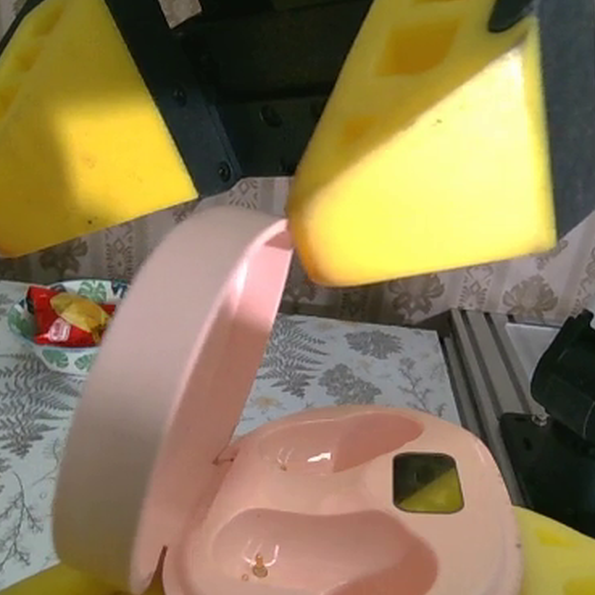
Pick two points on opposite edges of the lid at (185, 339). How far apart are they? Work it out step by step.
Actual size ≈ 4.3 cm
Edge pixels: (97, 576), (234, 208)
Size in pixels = √((234 - 97)² + (576 - 208)²) = 393 px
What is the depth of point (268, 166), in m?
0.18
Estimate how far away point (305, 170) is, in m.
0.08
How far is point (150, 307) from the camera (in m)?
0.06
